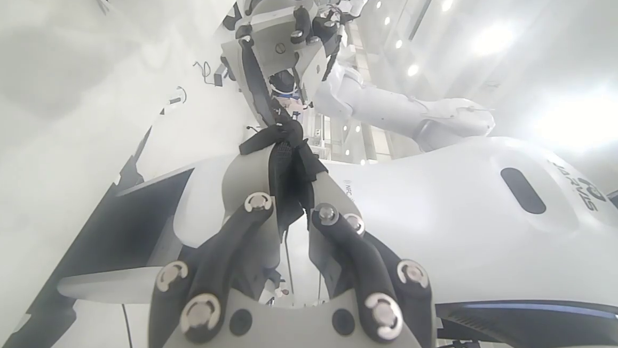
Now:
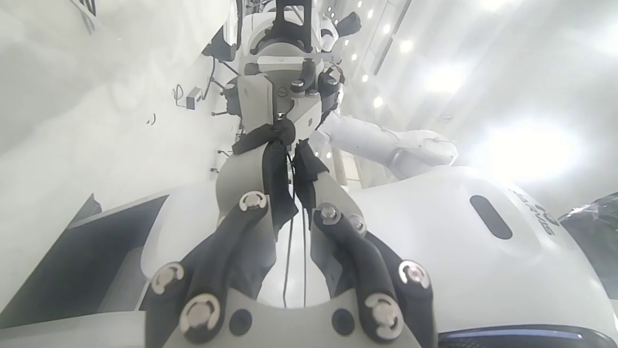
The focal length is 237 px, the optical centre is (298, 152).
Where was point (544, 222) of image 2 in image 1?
[587, 196]
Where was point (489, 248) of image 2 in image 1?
[518, 223]
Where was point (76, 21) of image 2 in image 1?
[89, 2]
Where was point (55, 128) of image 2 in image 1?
[84, 105]
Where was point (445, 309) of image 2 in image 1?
[465, 280]
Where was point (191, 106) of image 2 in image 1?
[219, 82]
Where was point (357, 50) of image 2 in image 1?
[390, 12]
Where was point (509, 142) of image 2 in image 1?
[567, 110]
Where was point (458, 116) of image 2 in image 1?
[505, 82]
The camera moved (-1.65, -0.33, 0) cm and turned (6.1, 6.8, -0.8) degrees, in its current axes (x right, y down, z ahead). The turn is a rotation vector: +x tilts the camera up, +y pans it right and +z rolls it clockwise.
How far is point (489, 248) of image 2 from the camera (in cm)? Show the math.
In image 1: (518, 223)
Lens distortion: small
Without the rotation = (518, 223) rotated by (-6.1, -6.8, 0.8) degrees = (476, 246)
Parallax in x = 476 − 489 = -13 px
Pixels from centre = 476 − 298 = 178 px
Depth = (focal length × move right − pixels from centre × move ahead) ÷ parallax = (237 × (-1.65) − 178 × 0) ÷ (-13) = (-391.05 − 0) ÷ (-13) = -391.05 ÷ (-13) = 30.1 cm
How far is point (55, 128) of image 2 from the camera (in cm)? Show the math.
In image 1: (84, 105)
Lens distortion: small
Without the rotation = (84, 105) rotated by (-6.1, -6.8, 0.8) degrees = (32, 123)
Parallax in x = 32 − 55 = -23 px
Pixels from centre = 32 − 298 = -266 px
Depth = (focal length × move right − pixels from centre × move ahead) ÷ parallax = (237 × (-1.65) − (-266) × 0) ÷ (-23) = (-391.05 − 0) ÷ (-23) = -391.05 ÷ (-23) = 17.0 cm
